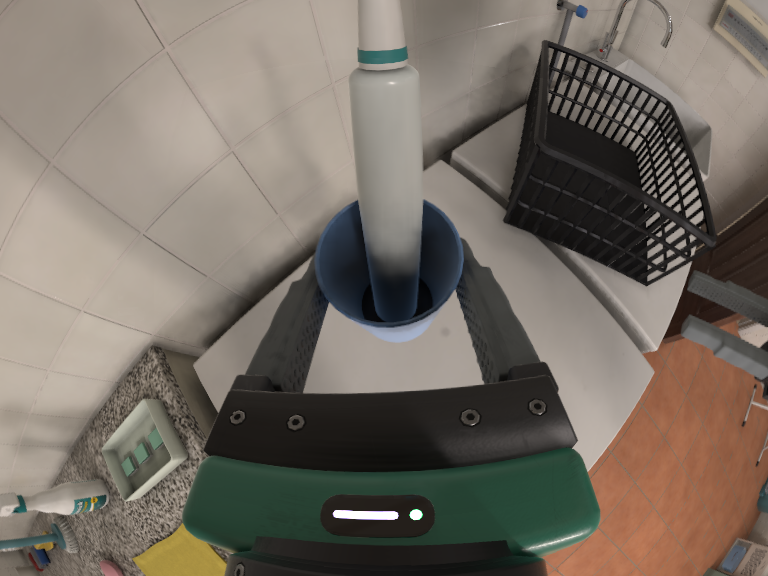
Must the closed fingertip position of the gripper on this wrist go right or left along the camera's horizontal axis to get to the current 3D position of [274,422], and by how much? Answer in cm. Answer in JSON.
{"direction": "left", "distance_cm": 2.8}

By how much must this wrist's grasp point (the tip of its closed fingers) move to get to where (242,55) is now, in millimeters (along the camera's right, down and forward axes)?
(-147, -216, 39)

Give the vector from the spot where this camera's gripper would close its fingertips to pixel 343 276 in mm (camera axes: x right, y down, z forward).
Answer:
(-27, 13, -3)

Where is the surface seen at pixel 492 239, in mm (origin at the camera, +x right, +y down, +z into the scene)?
(177, -79, 452)

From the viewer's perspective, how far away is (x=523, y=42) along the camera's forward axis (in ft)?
1.480

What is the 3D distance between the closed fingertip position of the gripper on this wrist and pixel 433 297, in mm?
50

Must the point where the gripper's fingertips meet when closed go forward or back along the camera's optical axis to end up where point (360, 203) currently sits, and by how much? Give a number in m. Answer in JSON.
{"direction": "back", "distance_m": 0.053}

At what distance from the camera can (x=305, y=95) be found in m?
0.300

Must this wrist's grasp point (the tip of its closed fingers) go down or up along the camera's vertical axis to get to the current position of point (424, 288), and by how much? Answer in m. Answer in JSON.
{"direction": "down", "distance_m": 0.019}

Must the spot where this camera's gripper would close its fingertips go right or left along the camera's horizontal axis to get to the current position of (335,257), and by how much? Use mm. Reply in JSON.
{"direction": "left", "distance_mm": 29}

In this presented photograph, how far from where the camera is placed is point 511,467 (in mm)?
43

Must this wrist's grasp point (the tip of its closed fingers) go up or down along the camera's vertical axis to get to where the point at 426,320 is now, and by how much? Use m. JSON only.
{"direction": "down", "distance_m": 0.033}

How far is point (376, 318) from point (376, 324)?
0.279 ft

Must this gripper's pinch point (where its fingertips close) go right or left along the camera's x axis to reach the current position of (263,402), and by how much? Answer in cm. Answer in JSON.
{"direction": "left", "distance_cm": 3.3}

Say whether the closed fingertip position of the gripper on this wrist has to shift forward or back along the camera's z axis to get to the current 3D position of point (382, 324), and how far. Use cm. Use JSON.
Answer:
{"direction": "back", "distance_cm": 5.1}

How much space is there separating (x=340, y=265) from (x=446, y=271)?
57 millimetres

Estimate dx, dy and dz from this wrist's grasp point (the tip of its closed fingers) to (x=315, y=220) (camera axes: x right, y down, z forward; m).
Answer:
(-0.128, -0.103, 0.342)

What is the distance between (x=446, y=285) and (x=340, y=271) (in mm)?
57

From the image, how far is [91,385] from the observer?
319 millimetres

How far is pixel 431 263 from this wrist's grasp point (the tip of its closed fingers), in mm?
26
